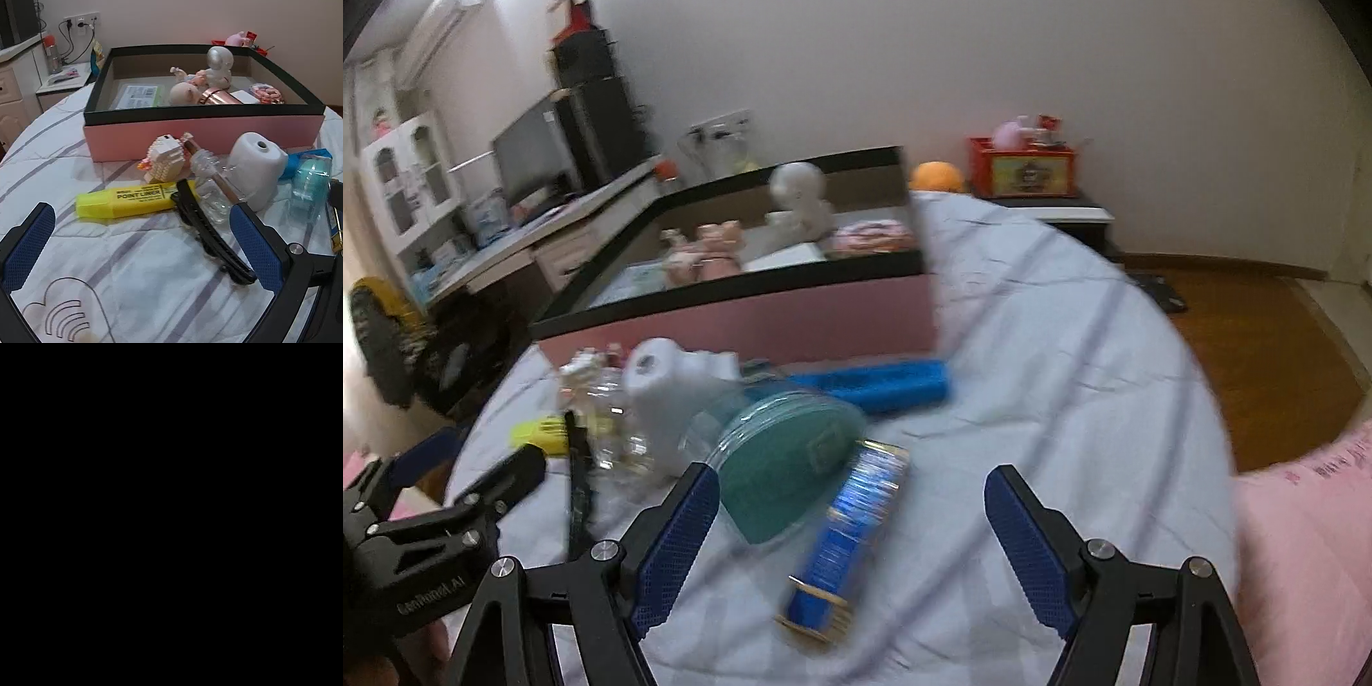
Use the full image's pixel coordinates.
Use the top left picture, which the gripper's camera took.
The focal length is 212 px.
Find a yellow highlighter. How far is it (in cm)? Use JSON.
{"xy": [127, 200], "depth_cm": 16.0}
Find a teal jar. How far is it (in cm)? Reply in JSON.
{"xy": [312, 181], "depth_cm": 12.6}
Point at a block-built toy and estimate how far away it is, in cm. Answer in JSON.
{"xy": [166, 162], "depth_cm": 16.9}
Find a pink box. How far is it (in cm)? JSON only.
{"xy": [200, 133], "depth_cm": 19.4}
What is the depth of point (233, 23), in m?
1.156
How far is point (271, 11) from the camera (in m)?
1.056
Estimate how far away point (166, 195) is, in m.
0.164
